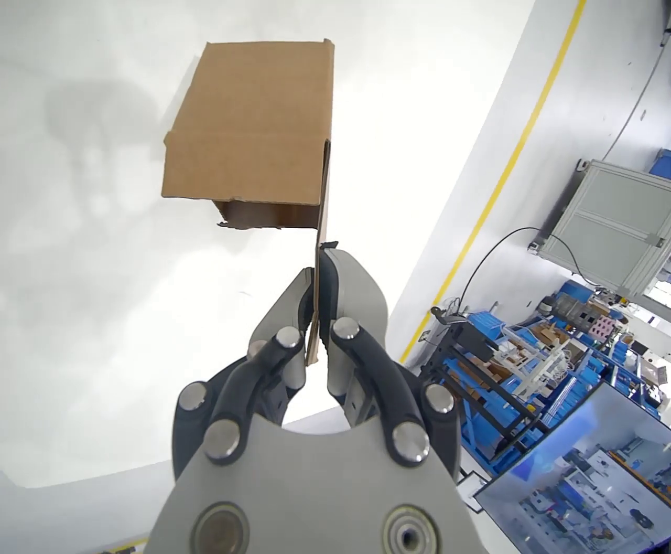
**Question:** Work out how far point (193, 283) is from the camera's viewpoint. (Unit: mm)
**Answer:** 284 mm

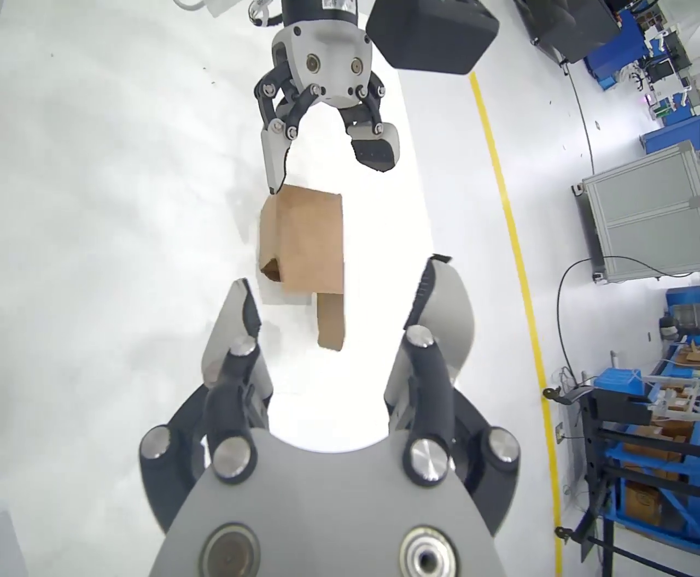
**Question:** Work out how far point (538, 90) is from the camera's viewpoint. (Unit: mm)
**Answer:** 2327 mm

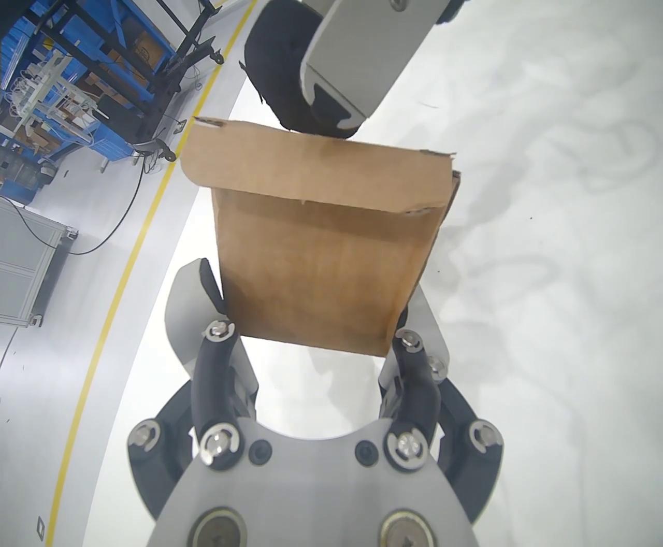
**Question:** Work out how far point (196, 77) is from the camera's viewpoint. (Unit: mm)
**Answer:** 2146 mm

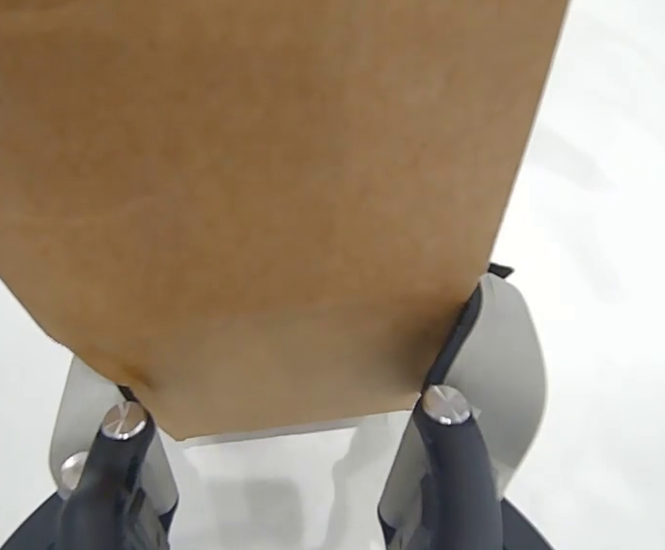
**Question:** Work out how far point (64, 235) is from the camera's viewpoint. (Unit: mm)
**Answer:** 59 mm

